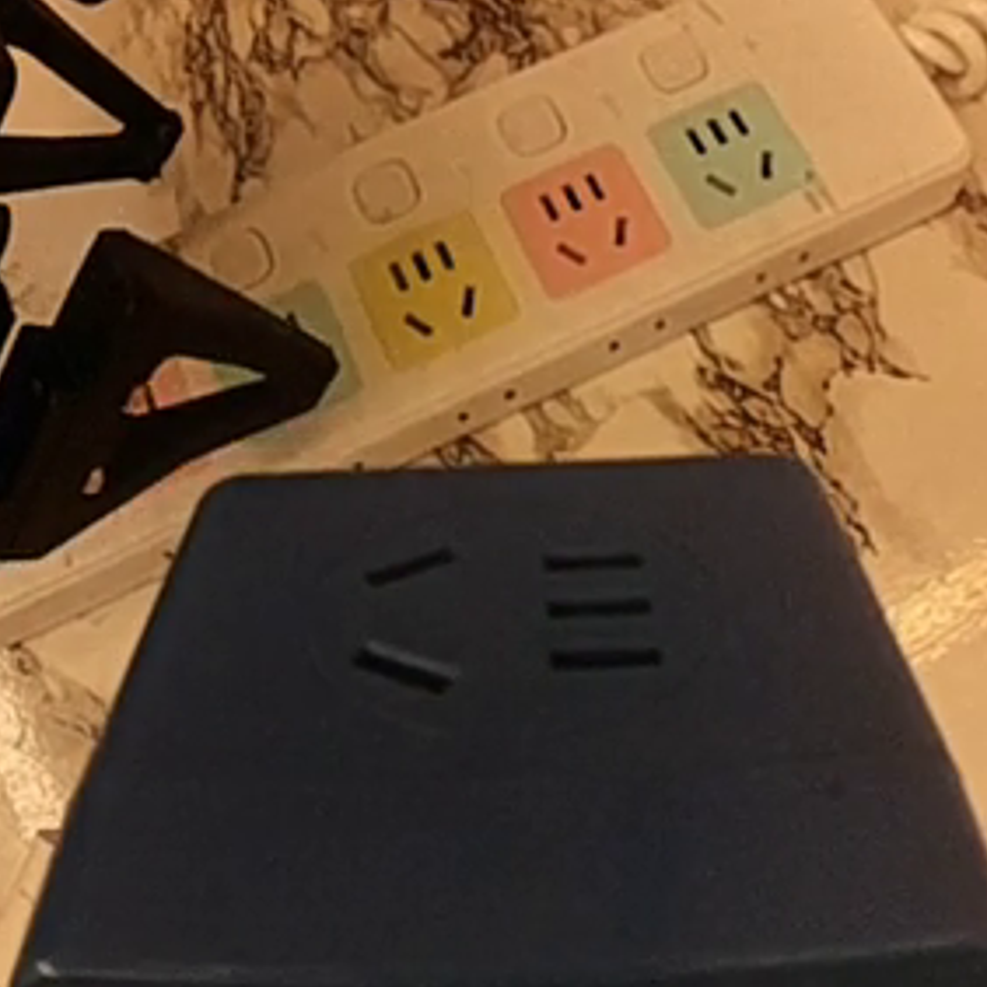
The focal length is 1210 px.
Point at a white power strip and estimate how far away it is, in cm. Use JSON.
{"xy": [617, 194], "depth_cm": 29.9}
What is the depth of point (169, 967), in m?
0.061
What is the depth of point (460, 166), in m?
0.308
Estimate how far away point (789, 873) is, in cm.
6.5
